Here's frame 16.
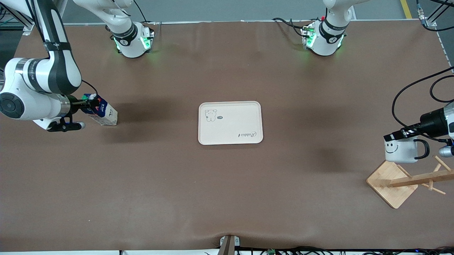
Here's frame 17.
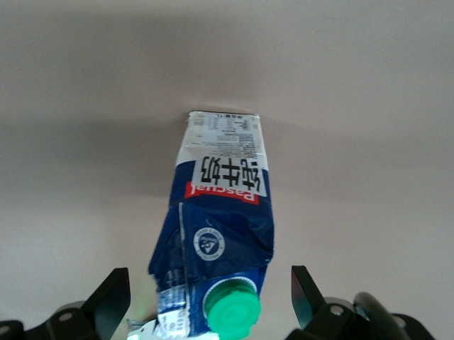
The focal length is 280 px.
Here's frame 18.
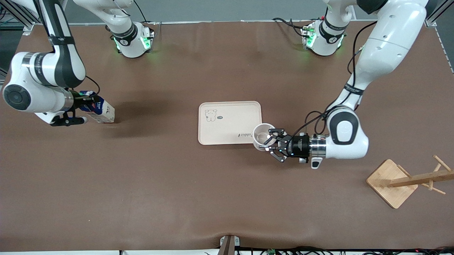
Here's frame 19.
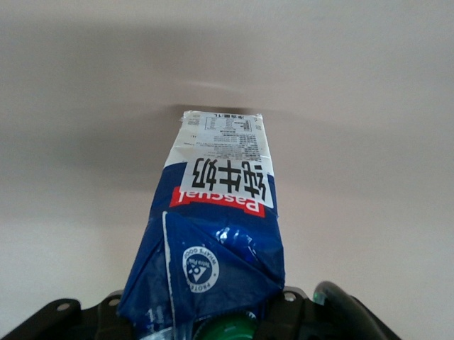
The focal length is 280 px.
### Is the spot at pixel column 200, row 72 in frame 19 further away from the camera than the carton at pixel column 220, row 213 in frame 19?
Yes.

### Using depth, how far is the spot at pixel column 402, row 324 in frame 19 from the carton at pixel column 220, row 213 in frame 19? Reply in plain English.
Going straight from the spot at pixel column 402, row 324 in frame 19 to the carton at pixel column 220, row 213 in frame 19 covers 62.5 centimeters.

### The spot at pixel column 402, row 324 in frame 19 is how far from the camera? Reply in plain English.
The depth at the spot at pixel column 402, row 324 in frame 19 is 54.4 centimeters.

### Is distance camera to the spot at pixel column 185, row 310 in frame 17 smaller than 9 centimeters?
No.

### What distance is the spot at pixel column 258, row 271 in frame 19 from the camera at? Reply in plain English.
In camera coordinates, the spot at pixel column 258, row 271 in frame 19 has a depth of 10.5 centimeters.

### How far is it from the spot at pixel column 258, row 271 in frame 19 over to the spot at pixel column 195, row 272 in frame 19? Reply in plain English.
The real-world distance between the spot at pixel column 258, row 271 in frame 19 and the spot at pixel column 195, row 272 in frame 19 is approximately 2.4 centimeters.

